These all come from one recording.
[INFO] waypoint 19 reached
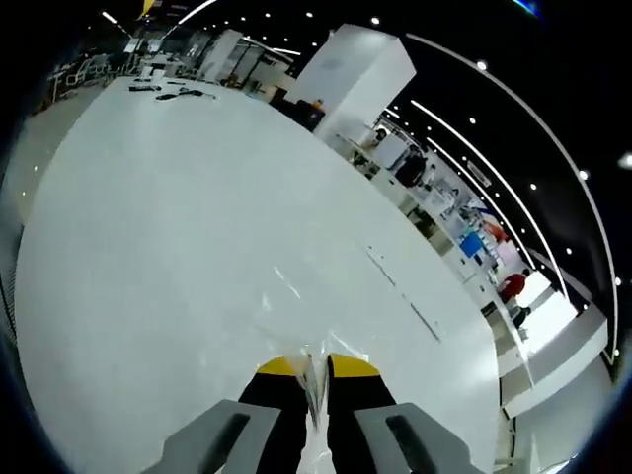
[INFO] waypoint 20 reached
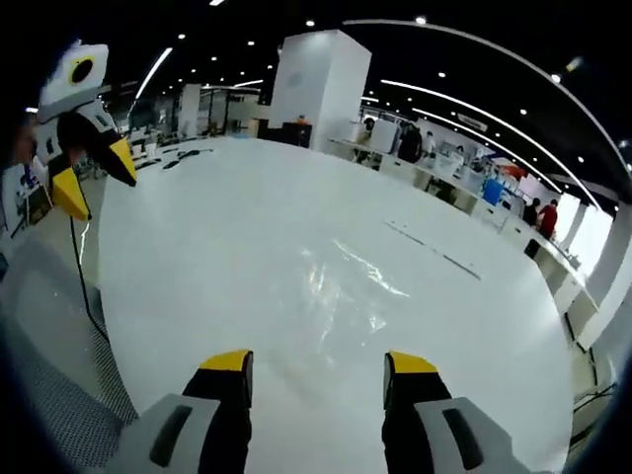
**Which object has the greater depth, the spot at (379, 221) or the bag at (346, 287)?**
spot at (379, 221)

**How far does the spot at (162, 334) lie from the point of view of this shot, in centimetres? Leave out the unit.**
17.8

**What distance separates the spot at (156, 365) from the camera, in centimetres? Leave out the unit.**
14.7

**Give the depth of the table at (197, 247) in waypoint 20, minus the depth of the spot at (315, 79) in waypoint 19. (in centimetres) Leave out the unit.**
-190.7

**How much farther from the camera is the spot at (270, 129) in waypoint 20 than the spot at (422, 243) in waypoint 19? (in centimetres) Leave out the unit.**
165.0

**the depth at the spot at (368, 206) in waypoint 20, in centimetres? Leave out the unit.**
58.1

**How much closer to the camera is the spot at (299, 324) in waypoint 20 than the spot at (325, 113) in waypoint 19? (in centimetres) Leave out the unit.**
204.5

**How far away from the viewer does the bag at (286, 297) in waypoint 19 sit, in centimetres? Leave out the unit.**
24.3

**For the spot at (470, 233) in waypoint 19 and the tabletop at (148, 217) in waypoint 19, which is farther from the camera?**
spot at (470, 233) in waypoint 19

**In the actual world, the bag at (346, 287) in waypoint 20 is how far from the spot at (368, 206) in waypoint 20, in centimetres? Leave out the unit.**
35.1

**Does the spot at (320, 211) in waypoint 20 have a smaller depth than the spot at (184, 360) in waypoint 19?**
No.

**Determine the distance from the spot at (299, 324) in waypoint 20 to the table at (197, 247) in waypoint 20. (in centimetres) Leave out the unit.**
21.5

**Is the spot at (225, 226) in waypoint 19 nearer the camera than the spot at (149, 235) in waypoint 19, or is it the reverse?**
spot at (149, 235) in waypoint 19

